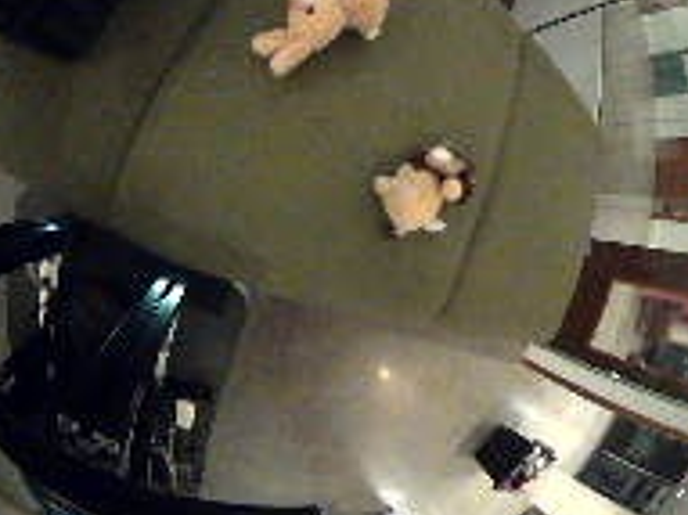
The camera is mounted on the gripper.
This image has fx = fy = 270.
Input: What depth does the camera see the wide olive-green table near (221, 145) at in centimeters?
Output: 30.8 cm
Input: Could you estimate how far point (459, 441) is from the camera in centimeters?
Output: 142.3 cm
Input: How far from the camera would you say the pale tan teddy bear near (322, 19) is in centimeters?
Output: 23.2 cm
Input: please estimate depth for point (199, 408)
Give it in centimeters.
Output: 48.9 cm
